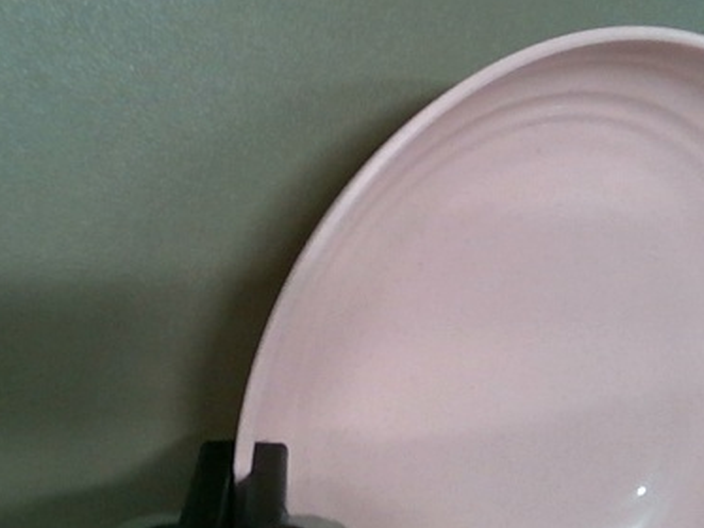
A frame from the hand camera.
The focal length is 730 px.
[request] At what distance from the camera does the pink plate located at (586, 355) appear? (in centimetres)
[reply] 19 centimetres
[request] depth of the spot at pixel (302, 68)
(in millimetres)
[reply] 168 millimetres
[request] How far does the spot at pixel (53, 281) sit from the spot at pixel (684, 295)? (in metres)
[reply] 0.16 metres
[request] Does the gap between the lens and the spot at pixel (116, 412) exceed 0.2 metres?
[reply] No
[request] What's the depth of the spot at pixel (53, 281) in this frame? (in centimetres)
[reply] 15 centimetres
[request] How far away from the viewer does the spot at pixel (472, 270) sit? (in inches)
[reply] 7 inches
